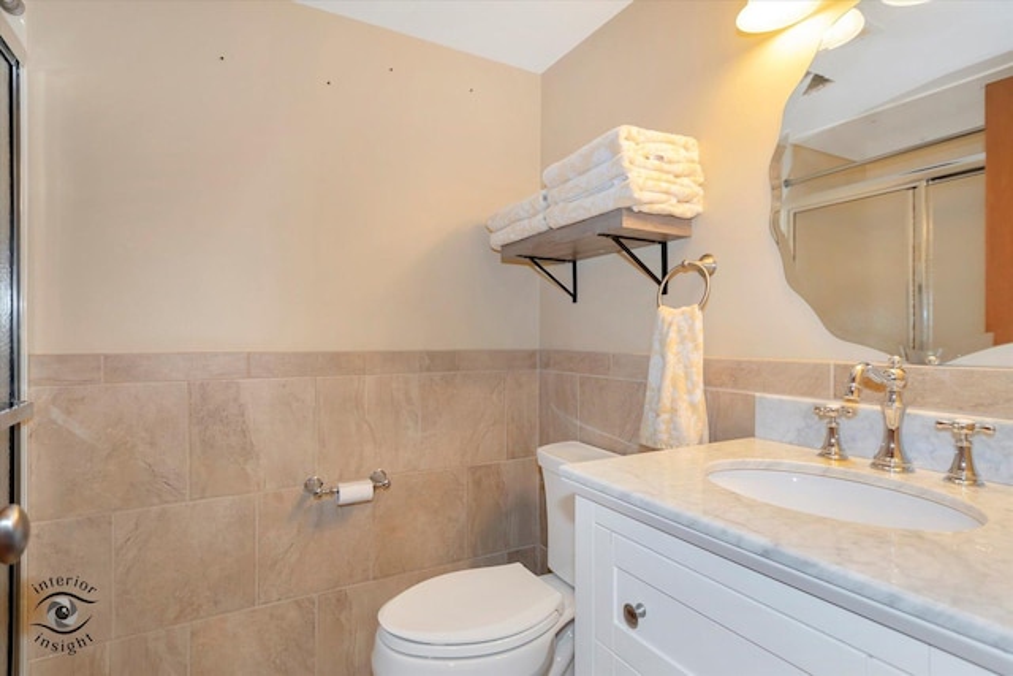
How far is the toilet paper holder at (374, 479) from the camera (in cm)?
165.2
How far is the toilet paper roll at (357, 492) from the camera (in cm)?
166.3
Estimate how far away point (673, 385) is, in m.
1.295
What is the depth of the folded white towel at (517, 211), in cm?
168.1
